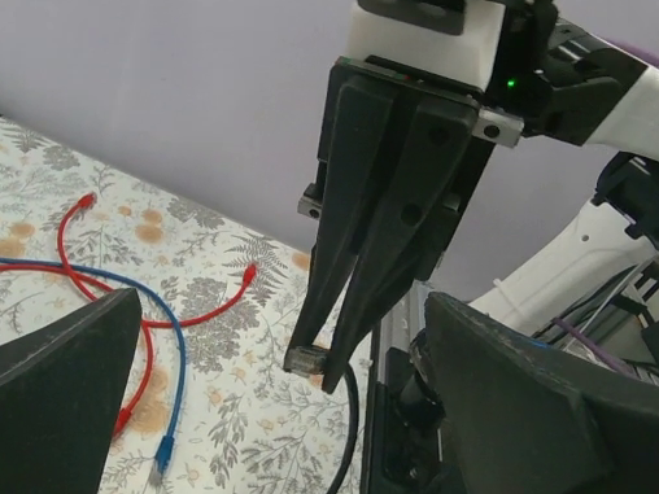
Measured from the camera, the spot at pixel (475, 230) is 0.825 m away.
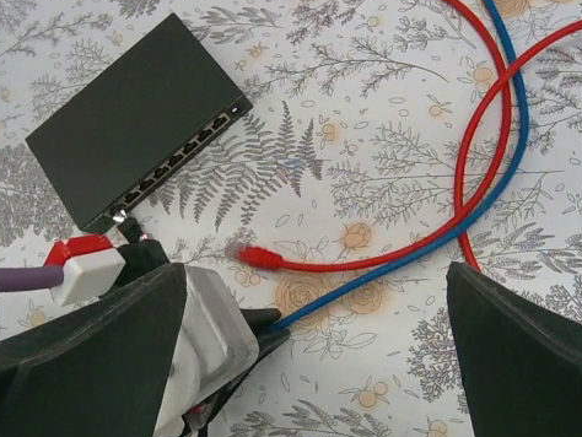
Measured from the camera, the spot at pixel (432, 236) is 0.315 m away.
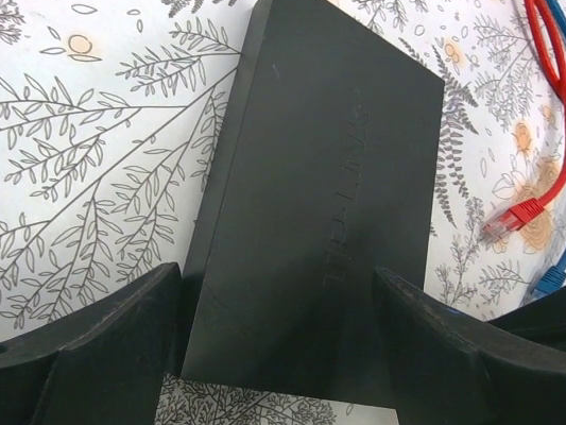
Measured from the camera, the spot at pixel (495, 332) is 0.088 m away.
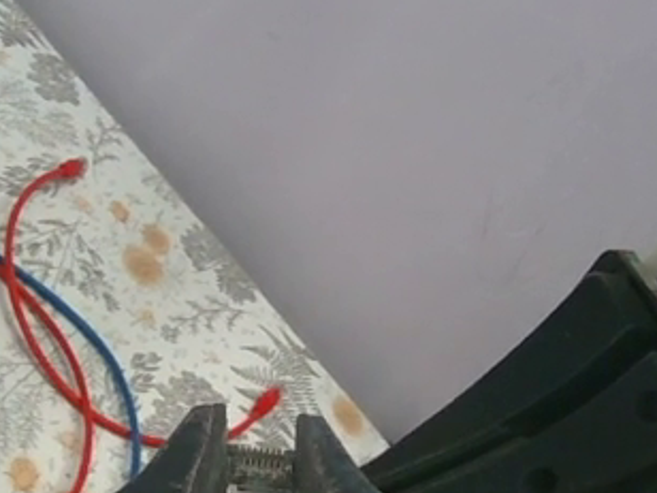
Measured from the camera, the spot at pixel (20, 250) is 0.589 m away.
